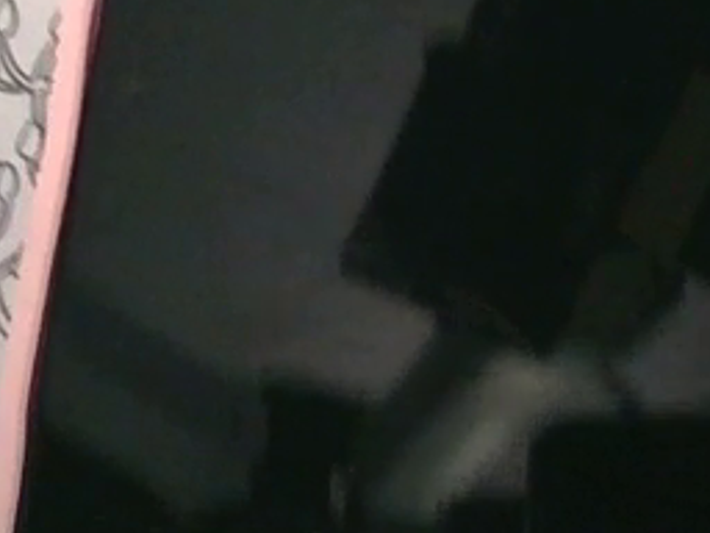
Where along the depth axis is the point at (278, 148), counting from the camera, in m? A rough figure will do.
Close to 0.10 m.
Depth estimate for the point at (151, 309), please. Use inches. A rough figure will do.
4 in, roughly.
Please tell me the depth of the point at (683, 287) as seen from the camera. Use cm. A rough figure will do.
The depth is 9 cm.
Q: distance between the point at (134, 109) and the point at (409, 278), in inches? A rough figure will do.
About 1 in apart.
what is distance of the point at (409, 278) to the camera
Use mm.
94 mm.
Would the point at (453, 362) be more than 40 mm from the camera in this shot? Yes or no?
Yes
